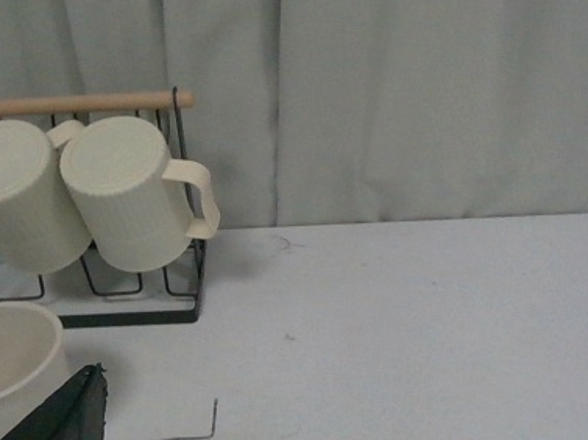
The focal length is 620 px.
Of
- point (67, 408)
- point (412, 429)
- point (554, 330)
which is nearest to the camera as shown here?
point (67, 408)

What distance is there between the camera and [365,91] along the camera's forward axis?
1.795 feet

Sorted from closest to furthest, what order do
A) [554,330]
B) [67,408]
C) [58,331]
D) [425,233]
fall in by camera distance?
[67,408], [58,331], [554,330], [425,233]

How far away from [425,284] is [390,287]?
0.103 feet

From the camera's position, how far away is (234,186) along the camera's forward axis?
1.986 ft

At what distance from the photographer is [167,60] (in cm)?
51.1

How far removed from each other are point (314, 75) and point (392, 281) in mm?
193

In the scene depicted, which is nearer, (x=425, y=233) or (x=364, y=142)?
(x=364, y=142)

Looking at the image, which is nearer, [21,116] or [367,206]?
[21,116]

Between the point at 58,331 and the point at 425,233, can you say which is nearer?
the point at 58,331

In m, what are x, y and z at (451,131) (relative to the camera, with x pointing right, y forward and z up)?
(0.146, 0.581, 0.082)

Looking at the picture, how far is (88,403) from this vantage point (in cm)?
9.0

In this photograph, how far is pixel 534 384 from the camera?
17.65 inches

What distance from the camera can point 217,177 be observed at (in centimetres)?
59.7

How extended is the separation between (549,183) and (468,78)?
153mm

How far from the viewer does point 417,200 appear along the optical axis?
0.633 meters

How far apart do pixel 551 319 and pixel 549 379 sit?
0.073m

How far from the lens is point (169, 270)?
558 mm

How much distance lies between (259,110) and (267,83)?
0.083ft

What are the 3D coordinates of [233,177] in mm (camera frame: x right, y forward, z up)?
(-59, 598, 41)

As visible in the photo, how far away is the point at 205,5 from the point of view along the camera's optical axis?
0.496 metres

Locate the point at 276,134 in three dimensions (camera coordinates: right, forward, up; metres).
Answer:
(-0.016, 0.573, 0.078)

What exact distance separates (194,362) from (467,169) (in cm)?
32.2
